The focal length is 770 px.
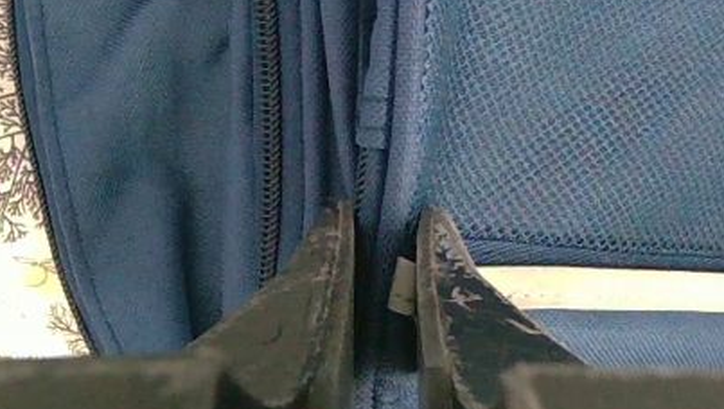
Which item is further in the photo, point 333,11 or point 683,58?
point 683,58

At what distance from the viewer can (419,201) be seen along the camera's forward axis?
13.9 cm

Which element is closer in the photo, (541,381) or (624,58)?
(541,381)

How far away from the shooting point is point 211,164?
0.209 m

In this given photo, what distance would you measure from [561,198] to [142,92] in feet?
0.375

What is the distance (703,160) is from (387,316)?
84 millimetres

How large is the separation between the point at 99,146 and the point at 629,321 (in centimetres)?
13.9

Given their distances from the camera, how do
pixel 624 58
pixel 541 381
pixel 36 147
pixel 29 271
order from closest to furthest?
1. pixel 541 381
2. pixel 624 58
3. pixel 36 147
4. pixel 29 271

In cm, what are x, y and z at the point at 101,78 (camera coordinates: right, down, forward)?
(-6.8, -3.3, 20.3)

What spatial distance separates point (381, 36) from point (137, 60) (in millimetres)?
95

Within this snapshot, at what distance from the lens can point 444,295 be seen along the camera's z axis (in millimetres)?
98

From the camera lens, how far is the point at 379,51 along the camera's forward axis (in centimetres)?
13.4

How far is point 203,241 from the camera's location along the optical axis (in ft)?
0.695

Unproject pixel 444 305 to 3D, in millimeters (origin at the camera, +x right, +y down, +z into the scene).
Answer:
(10, 12, 94)

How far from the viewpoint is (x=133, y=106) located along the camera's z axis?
0.206 m

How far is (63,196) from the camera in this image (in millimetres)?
208

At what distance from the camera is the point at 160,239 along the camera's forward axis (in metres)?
0.212

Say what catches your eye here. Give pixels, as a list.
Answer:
- mesh pocket [714,49]
